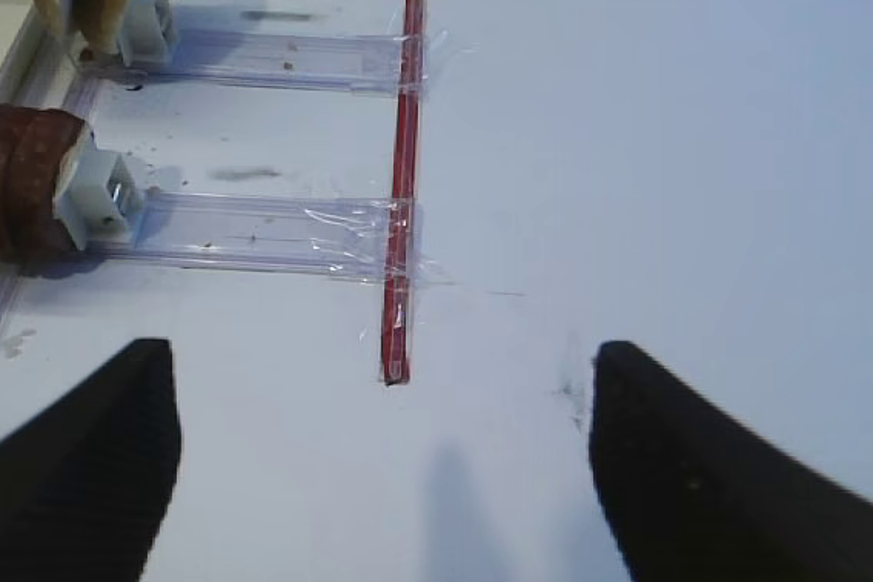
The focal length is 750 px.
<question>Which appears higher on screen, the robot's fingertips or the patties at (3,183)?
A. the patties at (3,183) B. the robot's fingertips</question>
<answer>A</answer>
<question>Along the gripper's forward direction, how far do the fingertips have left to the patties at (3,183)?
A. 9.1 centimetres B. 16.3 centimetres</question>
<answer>B</answer>
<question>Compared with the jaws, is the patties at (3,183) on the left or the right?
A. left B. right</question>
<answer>A</answer>
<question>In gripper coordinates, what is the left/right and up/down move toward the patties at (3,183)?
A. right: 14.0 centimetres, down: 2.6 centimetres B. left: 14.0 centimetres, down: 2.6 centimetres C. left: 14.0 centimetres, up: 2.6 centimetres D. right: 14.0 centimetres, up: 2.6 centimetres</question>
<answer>B</answer>
